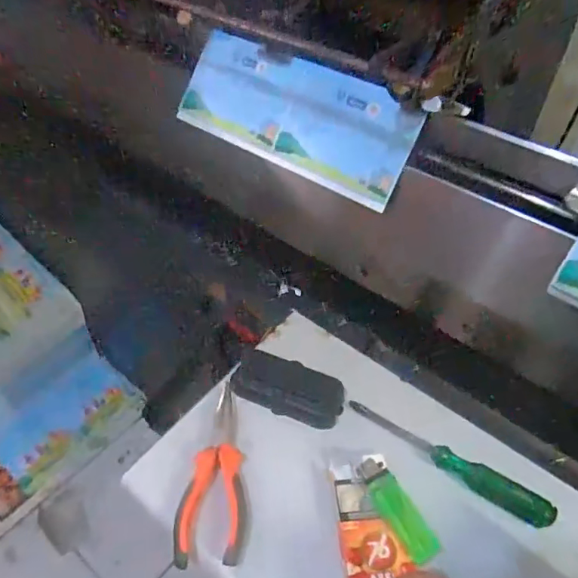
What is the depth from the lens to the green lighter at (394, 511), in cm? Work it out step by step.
Opposite edges: (362, 460), (432, 559)
Physical size across the view ≈ 9.6 cm
Size in pixels = √((432 - 362)² + (559 - 460)²) = 121 px
Focal length ≈ 490 px
Depth = focal length · physical size / size in pixels = 490 · 9.6 / 121 = 38.9 cm
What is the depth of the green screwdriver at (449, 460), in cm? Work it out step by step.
Opposite edges: (347, 402), (554, 520)
Physical size across the view ≈ 20.8 cm
Size in pixels = √((554 - 347)² + (520 - 402)²) = 238 px
Depth = focal length · physical size / size in pixels = 490 · 20.8 / 238 = 42.8 cm
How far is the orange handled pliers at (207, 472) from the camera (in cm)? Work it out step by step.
Opposite edges: (225, 382), (225, 565)
Physical size across the view ≈ 16.0 cm
Size in pixels = 565 - 382 = 183 px
Depth = focal length · physical size / size in pixels = 490 · 16.0 / 183 = 42.8 cm
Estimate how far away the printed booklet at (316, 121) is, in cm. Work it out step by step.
Opposite edges: (197, 62), (407, 160)
Physical size across the view ≈ 26.9 cm
Size in pixels = √((407 - 197)² + (160 - 62)²) = 232 px
Depth = focal length · physical size / size in pixels = 490 · 26.9 / 232 = 56.8 cm
